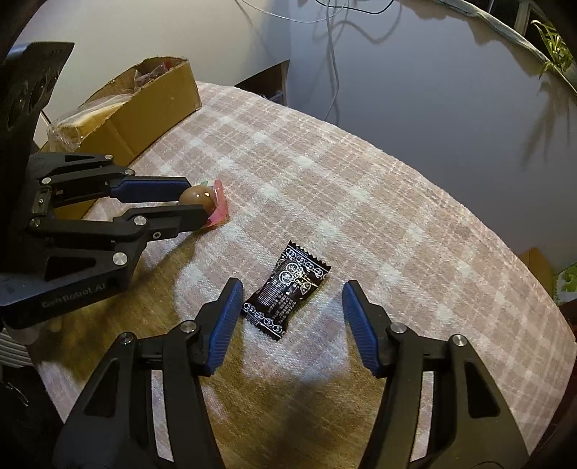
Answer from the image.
Comparing the box at (152,104) and the black printed snack packet at (287,292), the smaller distance from the camera belongs to the black printed snack packet.
The camera is separated from pixel (295,280) by 12 centimetres.
The actual distance between pixel (399,295) and the box at (152,104) is close to 26 centimetres.
The z-distance from the camera to the cup at (195,196) is 14 centimetres.
Between pixel (285,230) and pixel (454,111), the greater distance from the camera belongs to pixel (454,111).
A straight line from the cup at (195,196) to the black printed snack packet at (287,292) would be 9 centimetres long.
